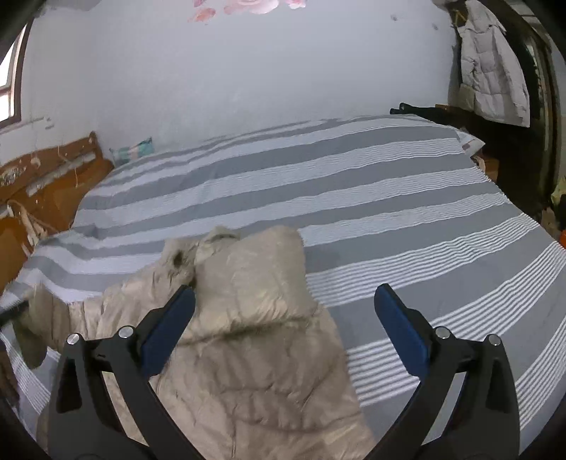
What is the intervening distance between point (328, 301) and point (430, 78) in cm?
177.6

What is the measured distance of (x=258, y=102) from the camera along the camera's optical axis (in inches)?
49.06

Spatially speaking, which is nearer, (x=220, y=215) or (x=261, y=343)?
(x=261, y=343)

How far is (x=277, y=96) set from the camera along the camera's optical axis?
48.38 inches

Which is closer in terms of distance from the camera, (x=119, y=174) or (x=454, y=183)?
(x=454, y=183)

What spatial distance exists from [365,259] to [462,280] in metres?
0.211

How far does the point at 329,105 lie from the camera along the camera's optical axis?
125.1cm

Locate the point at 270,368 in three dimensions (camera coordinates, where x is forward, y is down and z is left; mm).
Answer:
(217, 166, 13)

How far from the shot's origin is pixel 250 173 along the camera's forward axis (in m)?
0.818

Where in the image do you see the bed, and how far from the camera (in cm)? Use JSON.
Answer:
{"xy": [389, 219], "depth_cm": 53.0}

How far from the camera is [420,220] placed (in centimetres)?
49.5

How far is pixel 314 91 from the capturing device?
1.208 m

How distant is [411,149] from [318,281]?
0.709 metres

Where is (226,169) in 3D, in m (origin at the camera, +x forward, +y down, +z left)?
(0.843, -0.231, 0.221)

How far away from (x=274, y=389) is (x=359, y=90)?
1.571m

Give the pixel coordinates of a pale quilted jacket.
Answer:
(495, 67)

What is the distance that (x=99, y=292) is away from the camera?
0.454m

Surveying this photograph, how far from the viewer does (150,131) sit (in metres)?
1.289

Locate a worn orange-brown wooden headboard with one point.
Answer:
(42,184)

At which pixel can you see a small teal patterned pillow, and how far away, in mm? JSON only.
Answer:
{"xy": [132, 151], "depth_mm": 1294}

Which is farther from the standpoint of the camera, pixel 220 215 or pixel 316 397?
pixel 220 215
